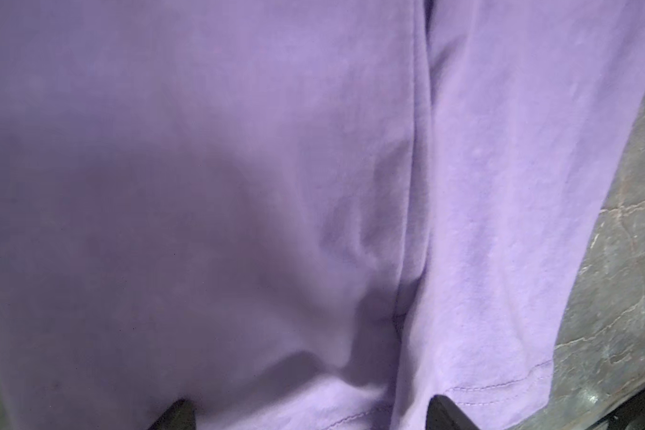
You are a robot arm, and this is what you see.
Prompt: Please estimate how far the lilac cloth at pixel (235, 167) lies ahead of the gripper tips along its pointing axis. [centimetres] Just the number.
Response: 2

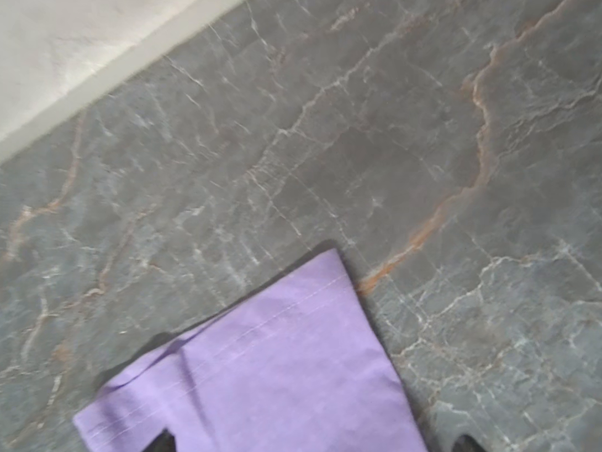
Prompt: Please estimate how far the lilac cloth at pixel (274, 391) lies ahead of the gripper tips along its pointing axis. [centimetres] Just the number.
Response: 7

